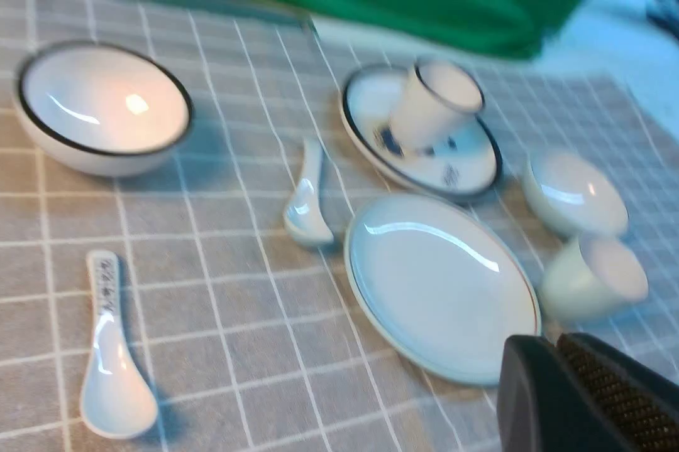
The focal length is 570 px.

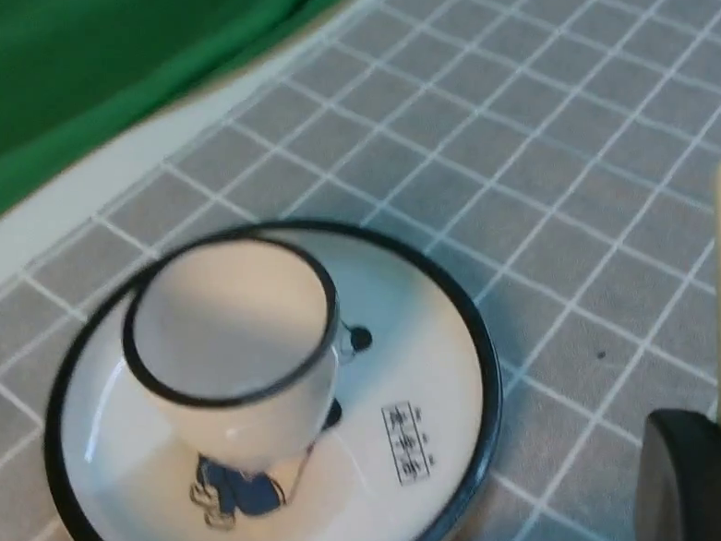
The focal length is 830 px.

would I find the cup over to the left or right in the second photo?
left
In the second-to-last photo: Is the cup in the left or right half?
right
